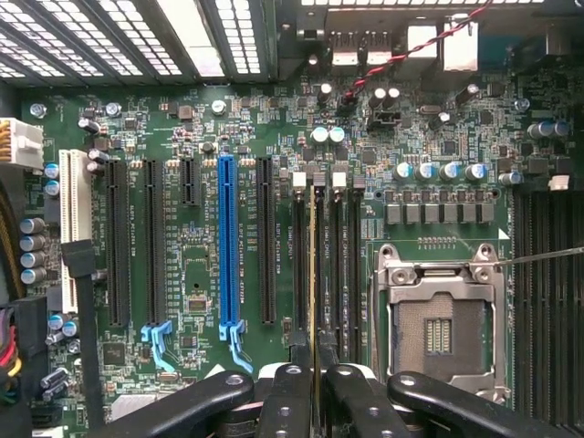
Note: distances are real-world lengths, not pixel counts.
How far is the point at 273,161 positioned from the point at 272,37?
0.07 m

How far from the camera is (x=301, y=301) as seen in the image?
200 mm

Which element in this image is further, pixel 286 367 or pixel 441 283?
pixel 441 283

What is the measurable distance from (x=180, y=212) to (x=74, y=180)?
0.06 m

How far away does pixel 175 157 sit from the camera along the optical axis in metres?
0.20

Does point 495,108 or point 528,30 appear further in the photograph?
point 495,108

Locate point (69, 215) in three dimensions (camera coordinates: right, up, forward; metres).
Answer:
(-0.116, 0.004, 0.186)

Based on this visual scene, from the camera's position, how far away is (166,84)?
19.9 cm

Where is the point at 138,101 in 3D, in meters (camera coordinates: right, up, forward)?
(-0.085, 0.068, 0.200)

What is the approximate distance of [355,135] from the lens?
0.660ft

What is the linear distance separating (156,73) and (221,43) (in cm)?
4.8

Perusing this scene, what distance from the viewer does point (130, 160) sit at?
0.655 feet

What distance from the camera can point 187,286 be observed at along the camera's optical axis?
0.20 metres

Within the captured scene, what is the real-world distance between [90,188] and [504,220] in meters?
0.23

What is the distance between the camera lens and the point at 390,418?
0.266ft

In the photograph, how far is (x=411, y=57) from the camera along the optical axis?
174 mm

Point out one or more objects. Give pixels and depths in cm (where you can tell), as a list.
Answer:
- ram [312, 273]
- silver processor socket [438, 328]: 20.1 cm
- green motherboard [205, 273]: 20.1 cm

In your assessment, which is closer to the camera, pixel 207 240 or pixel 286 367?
pixel 286 367
